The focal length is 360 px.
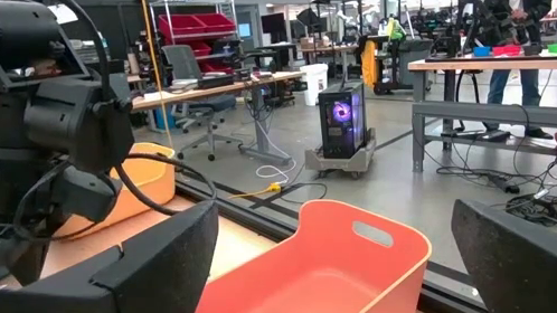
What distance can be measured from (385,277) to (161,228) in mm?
294

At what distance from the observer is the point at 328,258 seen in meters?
0.377

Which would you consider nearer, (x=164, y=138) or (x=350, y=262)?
(x=350, y=262)

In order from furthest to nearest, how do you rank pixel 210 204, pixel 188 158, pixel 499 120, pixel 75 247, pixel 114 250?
pixel 188 158
pixel 499 120
pixel 75 247
pixel 210 204
pixel 114 250

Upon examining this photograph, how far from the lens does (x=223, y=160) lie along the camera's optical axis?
10.669 ft

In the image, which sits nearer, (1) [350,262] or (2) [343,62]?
(1) [350,262]

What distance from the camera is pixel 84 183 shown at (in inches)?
14.50

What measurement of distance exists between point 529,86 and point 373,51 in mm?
1710

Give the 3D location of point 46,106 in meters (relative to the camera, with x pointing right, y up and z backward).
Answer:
(-0.194, 0.042, -0.313)

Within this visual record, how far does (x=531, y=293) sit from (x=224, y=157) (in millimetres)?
3284

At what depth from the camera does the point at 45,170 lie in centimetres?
35.3

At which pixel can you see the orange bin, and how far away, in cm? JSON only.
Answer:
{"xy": [314, 277], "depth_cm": 37.4}

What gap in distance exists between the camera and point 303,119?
4.302 m

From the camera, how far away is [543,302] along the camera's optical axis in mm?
70

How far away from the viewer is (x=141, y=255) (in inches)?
2.83

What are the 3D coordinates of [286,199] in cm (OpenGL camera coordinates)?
(5.8, -28.1, -238.7)

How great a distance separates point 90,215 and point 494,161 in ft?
8.958

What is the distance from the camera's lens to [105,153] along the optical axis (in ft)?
1.071
